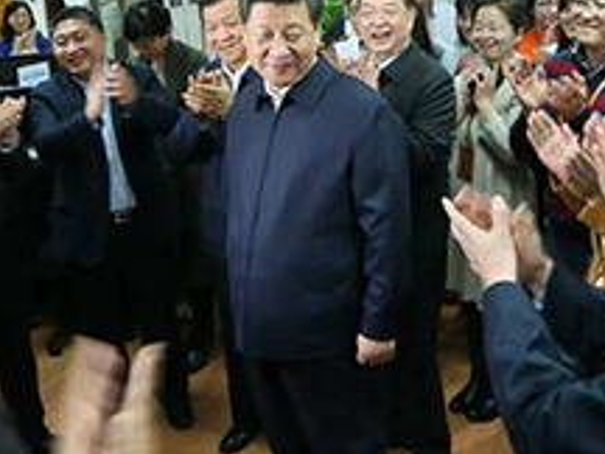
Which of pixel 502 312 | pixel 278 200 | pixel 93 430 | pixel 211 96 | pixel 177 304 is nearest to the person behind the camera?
pixel 93 430

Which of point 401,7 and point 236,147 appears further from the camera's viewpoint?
point 401,7

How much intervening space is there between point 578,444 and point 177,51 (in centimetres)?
250

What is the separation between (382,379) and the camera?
195cm

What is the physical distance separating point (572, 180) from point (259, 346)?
2.66ft

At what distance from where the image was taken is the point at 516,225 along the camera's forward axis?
133cm

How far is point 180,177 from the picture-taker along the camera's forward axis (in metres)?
3.05

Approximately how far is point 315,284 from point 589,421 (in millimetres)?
824

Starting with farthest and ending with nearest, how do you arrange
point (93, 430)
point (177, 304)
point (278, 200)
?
1. point (177, 304)
2. point (278, 200)
3. point (93, 430)

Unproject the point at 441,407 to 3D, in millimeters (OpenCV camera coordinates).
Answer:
(435, 543, 2433)

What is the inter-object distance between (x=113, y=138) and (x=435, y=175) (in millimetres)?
1126

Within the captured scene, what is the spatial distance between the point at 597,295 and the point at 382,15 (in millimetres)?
1309

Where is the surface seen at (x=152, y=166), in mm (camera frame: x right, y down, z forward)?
(-549, -235, 2666)

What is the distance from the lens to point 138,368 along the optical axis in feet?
2.81

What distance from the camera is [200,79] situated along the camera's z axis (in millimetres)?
2320

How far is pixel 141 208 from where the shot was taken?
8.80 feet

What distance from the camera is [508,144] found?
2.42 m

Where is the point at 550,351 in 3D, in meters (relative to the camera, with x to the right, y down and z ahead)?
(0.37, 0.18, 1.14)

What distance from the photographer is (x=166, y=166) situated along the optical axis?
108 inches

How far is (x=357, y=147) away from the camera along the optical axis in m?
1.69

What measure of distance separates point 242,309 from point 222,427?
1132 millimetres

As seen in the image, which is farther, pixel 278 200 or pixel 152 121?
pixel 152 121

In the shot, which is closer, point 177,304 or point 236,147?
point 236,147
